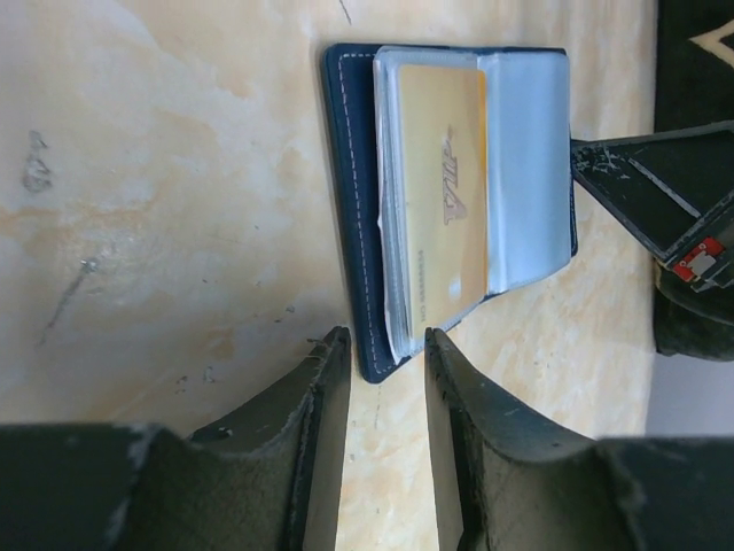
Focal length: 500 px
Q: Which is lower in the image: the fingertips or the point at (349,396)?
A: the point at (349,396)
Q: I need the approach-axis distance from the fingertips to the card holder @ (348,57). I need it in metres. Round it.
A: 0.05
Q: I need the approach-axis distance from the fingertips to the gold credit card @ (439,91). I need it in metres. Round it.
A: 0.07
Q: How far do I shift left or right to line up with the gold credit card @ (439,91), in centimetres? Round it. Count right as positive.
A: 2
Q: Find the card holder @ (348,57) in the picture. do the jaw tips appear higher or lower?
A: lower
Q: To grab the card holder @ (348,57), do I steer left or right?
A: left
